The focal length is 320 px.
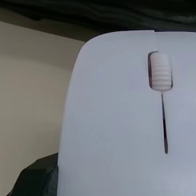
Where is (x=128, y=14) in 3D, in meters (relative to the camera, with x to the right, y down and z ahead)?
(0.020, -0.052, 0.203)

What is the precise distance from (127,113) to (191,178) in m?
0.025

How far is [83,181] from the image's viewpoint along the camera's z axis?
0.262ft

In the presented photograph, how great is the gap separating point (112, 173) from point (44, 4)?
0.167 metres

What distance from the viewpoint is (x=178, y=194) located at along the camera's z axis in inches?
2.93

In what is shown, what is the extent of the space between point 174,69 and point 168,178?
36 mm

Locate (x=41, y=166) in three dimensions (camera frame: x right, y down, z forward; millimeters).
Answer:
(-15, 18, 84)

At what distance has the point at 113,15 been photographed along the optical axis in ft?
0.682

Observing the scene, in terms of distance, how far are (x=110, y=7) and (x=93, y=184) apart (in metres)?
0.148

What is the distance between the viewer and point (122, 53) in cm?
10.7

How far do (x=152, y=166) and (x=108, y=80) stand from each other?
1.25 inches

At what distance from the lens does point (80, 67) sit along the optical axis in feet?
0.348

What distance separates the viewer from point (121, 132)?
0.086 m

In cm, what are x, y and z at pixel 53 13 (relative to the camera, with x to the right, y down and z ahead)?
(-3.0, -5.7, 22.4)

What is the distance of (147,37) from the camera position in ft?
0.369

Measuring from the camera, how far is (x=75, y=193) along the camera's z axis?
0.079 m

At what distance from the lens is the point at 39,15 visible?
9.07 inches
